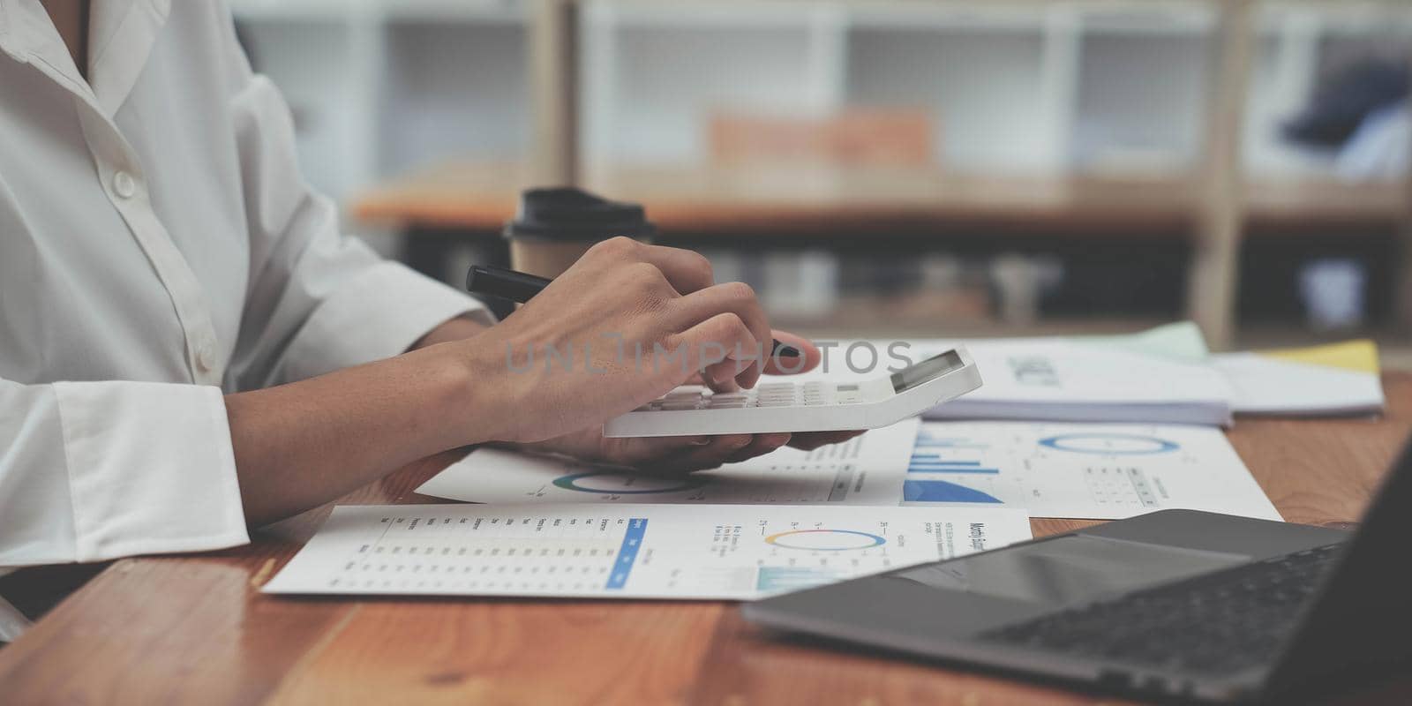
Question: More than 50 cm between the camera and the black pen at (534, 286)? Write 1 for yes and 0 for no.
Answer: 1

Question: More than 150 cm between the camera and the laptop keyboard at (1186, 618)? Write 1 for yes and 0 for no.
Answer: 0

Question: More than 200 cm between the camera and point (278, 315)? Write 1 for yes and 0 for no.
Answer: 0

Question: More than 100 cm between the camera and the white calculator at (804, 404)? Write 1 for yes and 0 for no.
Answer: 0

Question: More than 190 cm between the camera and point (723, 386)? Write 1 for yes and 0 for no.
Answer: 0

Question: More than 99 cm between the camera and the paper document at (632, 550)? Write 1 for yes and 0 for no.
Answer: 0

